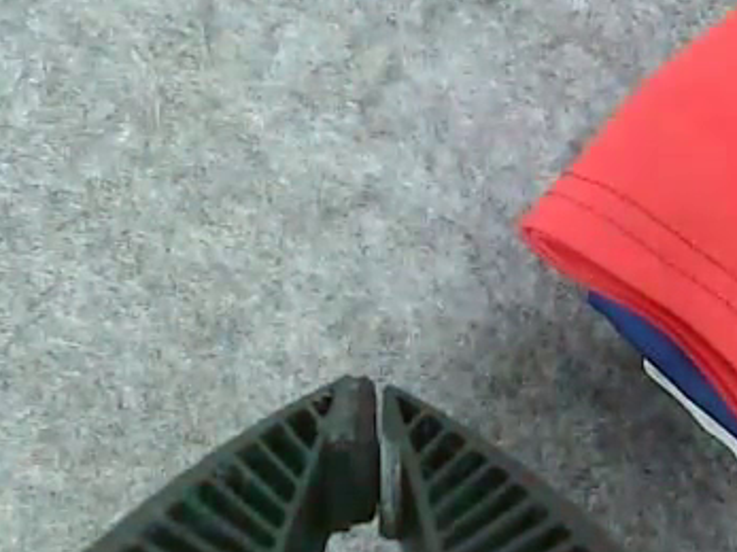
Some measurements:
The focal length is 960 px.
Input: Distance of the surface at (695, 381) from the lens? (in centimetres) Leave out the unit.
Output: 19.5
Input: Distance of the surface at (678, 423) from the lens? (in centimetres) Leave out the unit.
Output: 21.8
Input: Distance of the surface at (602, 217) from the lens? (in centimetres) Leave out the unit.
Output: 19.3
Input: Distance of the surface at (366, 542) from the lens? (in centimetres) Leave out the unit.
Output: 20.2
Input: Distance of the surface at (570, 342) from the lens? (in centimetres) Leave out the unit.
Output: 22.1
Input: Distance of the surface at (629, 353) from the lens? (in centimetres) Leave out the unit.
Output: 22.2
